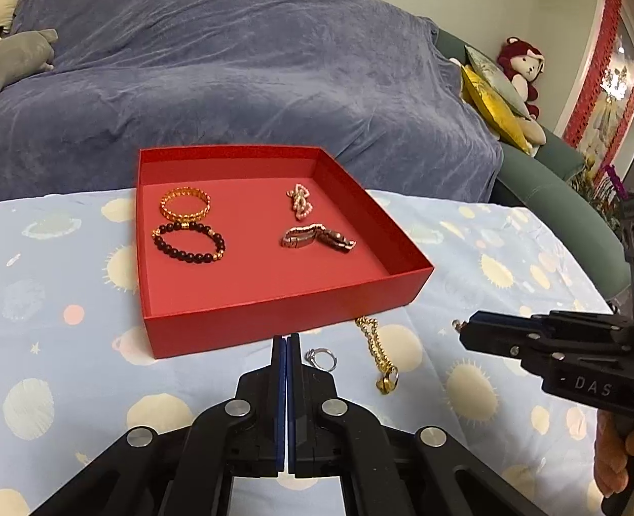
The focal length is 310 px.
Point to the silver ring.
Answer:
(321, 358)

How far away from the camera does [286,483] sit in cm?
15.8

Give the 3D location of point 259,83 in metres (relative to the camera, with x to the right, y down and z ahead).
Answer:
(-0.155, -0.498, 0.789)

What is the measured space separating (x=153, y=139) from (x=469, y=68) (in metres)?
1.707

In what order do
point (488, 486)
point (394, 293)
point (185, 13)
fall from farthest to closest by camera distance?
point (185, 13), point (394, 293), point (488, 486)

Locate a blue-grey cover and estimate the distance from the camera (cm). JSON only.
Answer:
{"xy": [212, 69], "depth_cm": 81.6}

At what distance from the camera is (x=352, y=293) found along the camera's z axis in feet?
0.781

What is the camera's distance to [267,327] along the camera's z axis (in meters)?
0.220

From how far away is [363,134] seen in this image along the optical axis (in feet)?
2.910

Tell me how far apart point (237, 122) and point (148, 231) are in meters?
0.557

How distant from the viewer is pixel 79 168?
2.032 ft

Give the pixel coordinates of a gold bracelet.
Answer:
(185, 204)

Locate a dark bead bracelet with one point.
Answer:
[189, 242]

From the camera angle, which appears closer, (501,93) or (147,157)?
(147,157)

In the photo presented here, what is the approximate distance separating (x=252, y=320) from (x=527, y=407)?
290 mm

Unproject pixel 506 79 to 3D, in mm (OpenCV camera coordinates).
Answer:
(1151, -1054, 1396)

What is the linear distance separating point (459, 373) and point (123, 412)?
279 millimetres

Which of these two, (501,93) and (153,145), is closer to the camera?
(153,145)

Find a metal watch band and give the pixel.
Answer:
[318,237]

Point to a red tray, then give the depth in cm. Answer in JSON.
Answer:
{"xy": [277, 313], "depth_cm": 21.3}

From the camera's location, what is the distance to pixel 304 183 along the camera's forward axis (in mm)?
427

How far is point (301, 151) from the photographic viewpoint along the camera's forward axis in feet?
1.339

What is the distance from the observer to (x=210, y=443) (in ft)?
0.194
